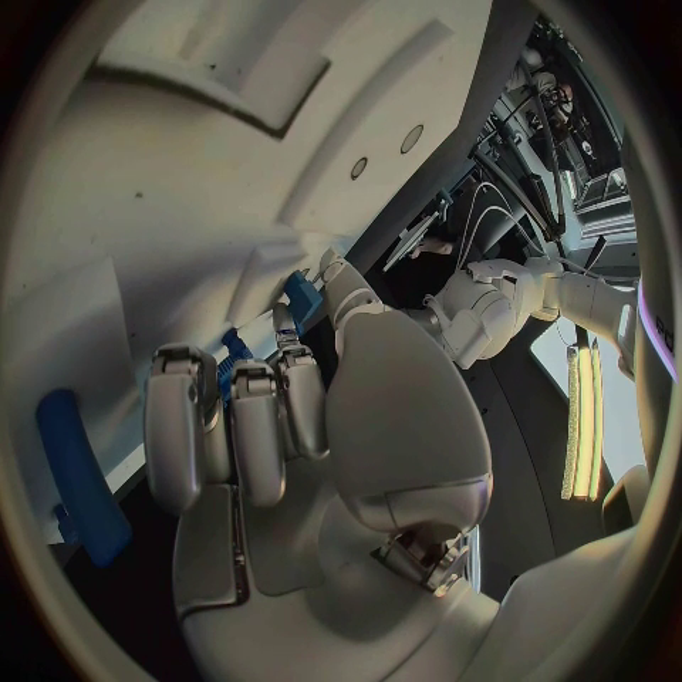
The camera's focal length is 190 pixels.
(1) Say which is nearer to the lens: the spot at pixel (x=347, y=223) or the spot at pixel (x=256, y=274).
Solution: Going with the spot at pixel (x=256, y=274).
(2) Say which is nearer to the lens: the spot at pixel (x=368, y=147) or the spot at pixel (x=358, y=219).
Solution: Going with the spot at pixel (x=368, y=147).
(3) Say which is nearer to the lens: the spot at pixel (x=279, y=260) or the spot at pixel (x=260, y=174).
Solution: Going with the spot at pixel (x=260, y=174).
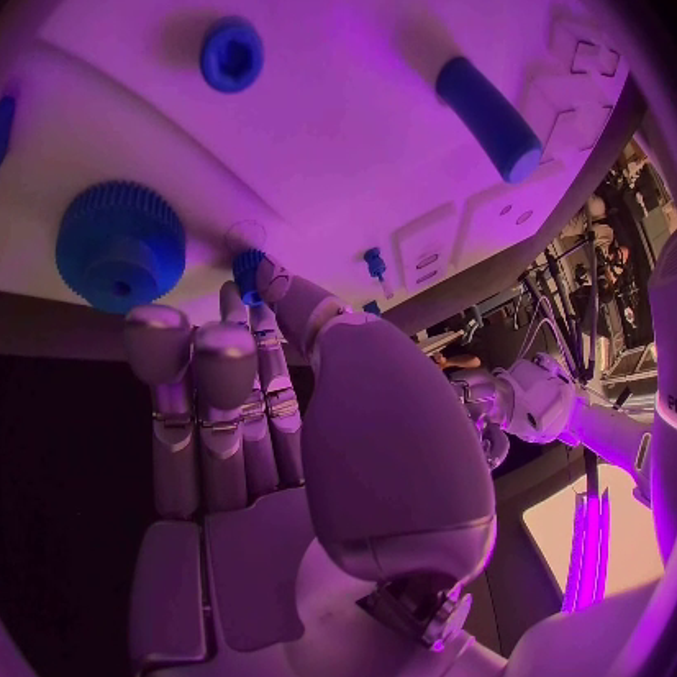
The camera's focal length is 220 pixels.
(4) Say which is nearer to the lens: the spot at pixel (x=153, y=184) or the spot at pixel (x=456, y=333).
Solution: Going with the spot at pixel (x=153, y=184).
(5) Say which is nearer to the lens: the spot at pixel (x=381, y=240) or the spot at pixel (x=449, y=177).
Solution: Going with the spot at pixel (x=449, y=177).
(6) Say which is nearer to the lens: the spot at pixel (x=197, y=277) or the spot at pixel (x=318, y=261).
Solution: Going with the spot at pixel (x=197, y=277).
